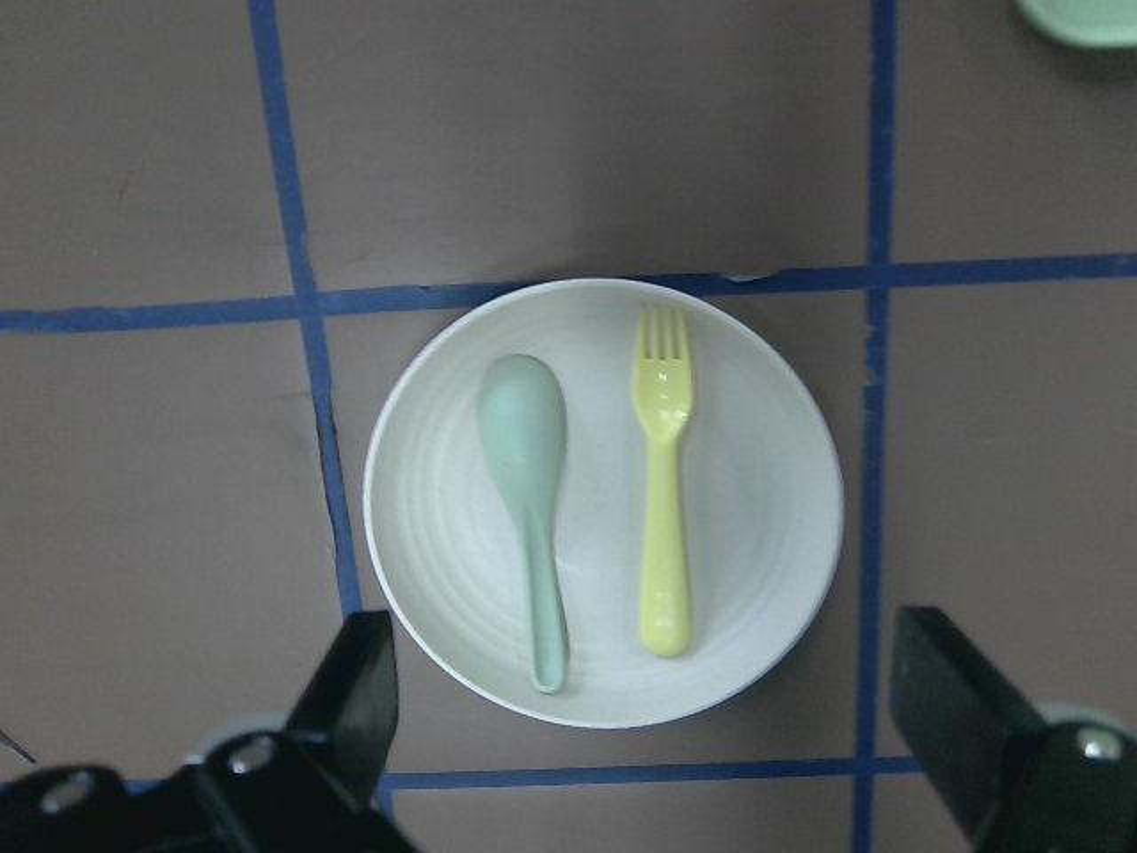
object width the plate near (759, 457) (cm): 20.6
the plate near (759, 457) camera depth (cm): 36.7
